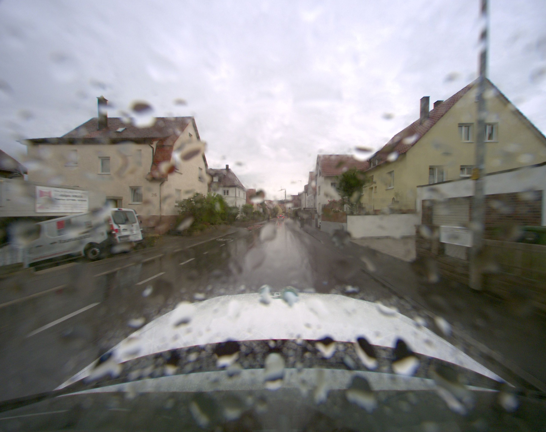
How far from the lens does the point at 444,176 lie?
13783 mm

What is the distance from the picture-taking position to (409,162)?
1369 centimetres

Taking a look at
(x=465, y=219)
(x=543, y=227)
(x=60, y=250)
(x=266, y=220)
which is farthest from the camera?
(x=266, y=220)

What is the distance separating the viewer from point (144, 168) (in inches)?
601

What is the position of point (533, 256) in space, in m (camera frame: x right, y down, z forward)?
(3.86, 0.62, 3.08)

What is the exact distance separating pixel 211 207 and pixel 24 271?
12.0m

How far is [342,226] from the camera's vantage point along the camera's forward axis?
12.4 meters

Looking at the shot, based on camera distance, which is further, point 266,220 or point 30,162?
point 266,220

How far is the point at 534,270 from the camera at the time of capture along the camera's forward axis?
3.06 m

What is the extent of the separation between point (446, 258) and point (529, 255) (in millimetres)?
1487

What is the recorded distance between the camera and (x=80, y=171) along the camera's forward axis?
1542cm

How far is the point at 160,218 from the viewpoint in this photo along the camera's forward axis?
15.3 metres

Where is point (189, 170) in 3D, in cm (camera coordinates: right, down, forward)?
(-834, -420, 1948)

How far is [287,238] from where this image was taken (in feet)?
188

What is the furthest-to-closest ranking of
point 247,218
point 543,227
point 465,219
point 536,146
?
point 247,218 → point 536,146 → point 465,219 → point 543,227

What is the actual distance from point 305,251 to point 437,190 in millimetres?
7746

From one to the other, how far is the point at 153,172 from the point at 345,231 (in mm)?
14301

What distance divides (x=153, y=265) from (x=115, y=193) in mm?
6088

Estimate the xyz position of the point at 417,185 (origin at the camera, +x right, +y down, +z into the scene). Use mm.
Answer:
(9440, -1935, 13711)

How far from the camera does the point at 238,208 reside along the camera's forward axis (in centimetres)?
3748

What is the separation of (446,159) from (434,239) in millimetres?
12027

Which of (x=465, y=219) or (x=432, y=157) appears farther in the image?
(x=432, y=157)

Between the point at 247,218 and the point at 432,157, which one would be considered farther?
the point at 247,218
